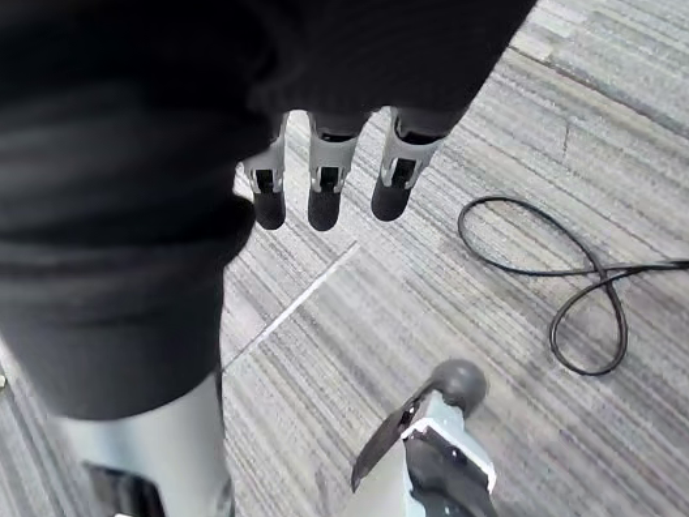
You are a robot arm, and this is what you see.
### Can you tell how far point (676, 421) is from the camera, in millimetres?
~396 mm.

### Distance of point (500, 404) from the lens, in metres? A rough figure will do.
~0.43 m.

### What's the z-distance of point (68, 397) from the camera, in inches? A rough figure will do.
~2 in.

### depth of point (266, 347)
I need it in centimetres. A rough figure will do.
~52 cm.

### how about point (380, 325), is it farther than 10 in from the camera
Yes.

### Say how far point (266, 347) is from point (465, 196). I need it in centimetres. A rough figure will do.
~32 cm.

